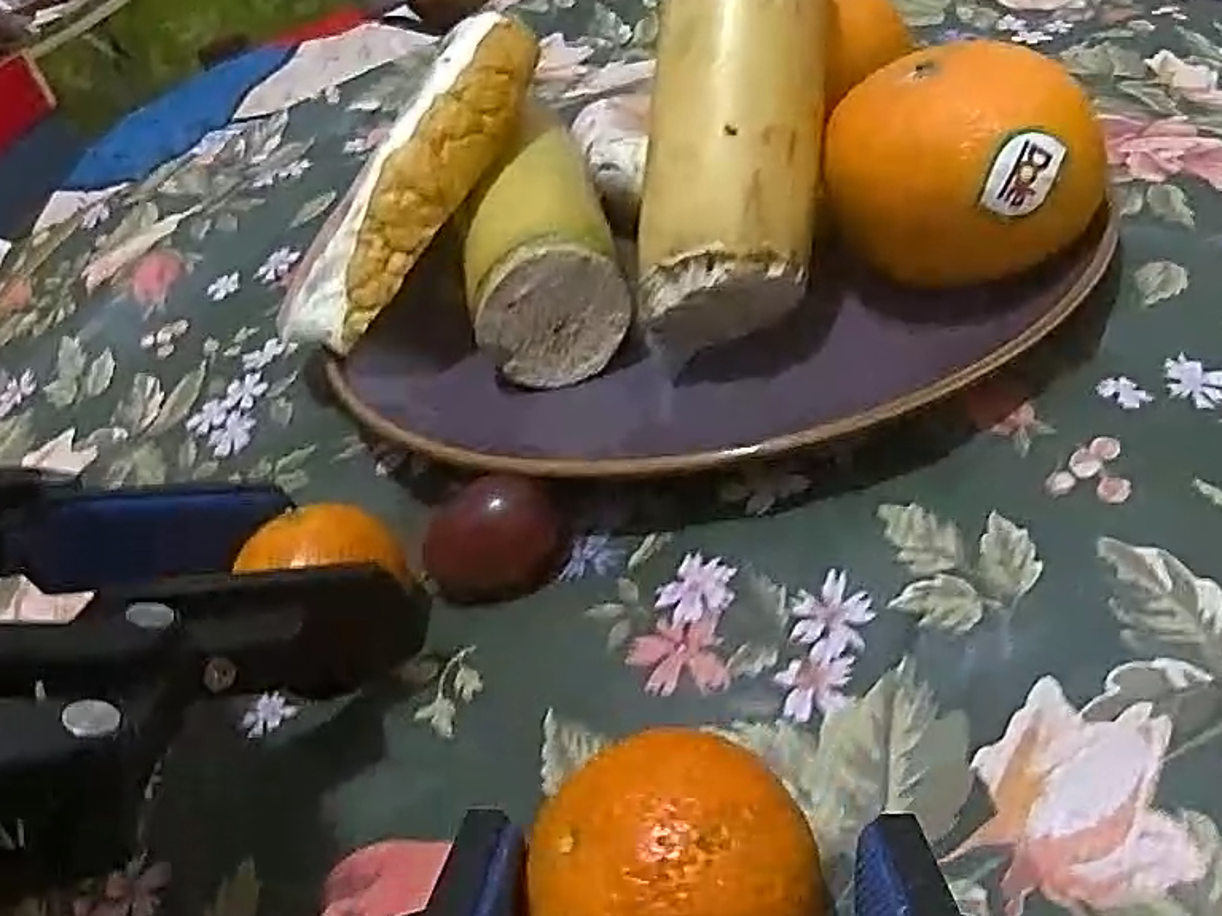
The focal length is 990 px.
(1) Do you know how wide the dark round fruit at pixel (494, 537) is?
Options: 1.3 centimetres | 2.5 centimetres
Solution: 2.5 centimetres
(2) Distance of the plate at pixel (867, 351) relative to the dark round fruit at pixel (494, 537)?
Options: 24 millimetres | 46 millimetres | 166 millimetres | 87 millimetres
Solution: 87 millimetres
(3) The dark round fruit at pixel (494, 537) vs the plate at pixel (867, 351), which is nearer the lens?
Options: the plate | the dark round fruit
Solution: the dark round fruit
